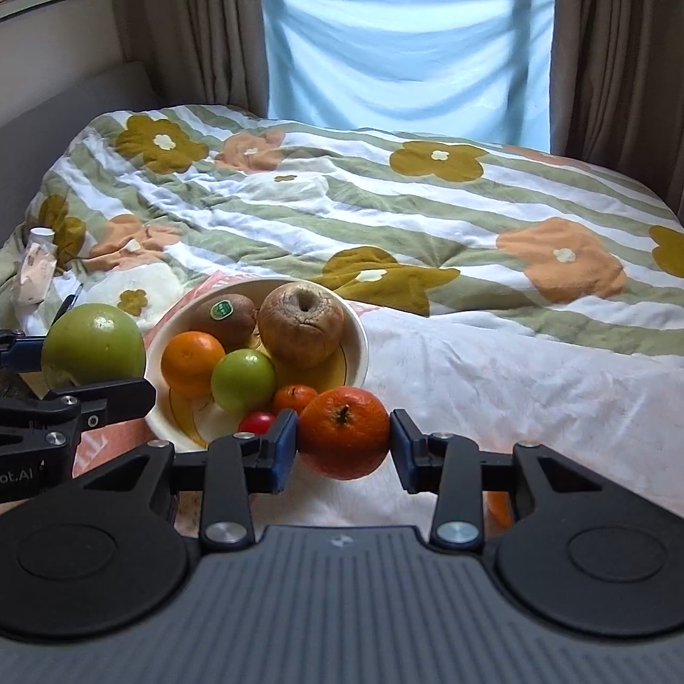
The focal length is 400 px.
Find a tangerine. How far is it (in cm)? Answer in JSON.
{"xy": [342, 430], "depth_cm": 12.8}
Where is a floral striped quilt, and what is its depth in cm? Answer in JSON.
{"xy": [524, 242], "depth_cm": 75.3}
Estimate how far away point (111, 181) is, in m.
0.969
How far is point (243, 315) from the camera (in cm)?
35.7
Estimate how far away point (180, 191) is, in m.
1.012
